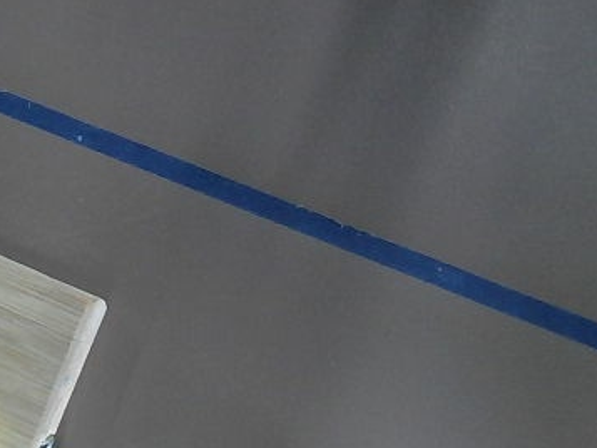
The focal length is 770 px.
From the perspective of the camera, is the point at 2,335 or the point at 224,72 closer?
the point at 2,335

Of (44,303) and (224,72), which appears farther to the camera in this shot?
(224,72)

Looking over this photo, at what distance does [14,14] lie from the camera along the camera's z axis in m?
0.34

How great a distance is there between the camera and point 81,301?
31.1 cm

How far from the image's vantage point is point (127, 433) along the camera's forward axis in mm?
318

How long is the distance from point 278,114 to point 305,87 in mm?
16

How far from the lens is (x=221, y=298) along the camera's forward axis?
1.060 ft

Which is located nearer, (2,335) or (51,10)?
(2,335)

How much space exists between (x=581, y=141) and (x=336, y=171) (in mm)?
97

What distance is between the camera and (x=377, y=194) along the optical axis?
1.071 feet

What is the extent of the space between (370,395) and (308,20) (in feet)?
0.52

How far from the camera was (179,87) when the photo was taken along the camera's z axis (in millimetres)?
332

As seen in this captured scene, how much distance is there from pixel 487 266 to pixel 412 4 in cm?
11.2

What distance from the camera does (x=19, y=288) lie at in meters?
0.31

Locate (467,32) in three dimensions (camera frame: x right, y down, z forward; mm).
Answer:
(68, -77, 332)

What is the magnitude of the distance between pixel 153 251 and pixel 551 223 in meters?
0.16

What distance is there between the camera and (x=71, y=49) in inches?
13.16

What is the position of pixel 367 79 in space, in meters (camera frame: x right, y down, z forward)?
(0.028, -0.059, 0.331)

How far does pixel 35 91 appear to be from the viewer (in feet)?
1.09

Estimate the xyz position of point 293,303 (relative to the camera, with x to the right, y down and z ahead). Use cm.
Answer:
(-0.2, 3.3, 32.3)

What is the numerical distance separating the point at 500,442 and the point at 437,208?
0.10 m
